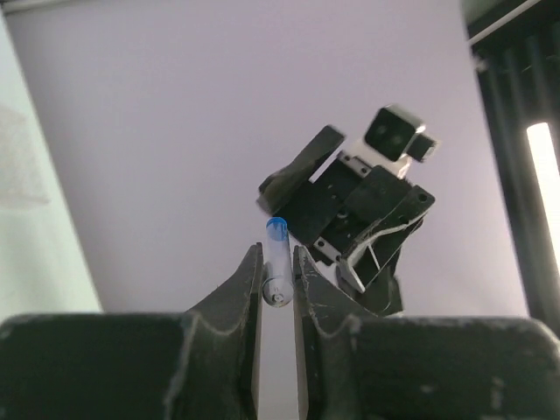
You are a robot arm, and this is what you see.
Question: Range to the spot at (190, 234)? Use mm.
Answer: Roughly 720 millimeters from the viewpoint.

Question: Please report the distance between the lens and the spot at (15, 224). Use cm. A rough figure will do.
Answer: Approximately 46 centimeters.

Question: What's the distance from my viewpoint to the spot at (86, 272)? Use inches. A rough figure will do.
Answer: I'd estimate 24 inches.

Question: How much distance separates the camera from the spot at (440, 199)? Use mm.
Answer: I'd say 810 millimeters.

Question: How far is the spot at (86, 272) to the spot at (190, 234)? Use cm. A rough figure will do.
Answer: Approximately 20 centimeters.

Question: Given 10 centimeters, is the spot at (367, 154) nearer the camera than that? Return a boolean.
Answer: False

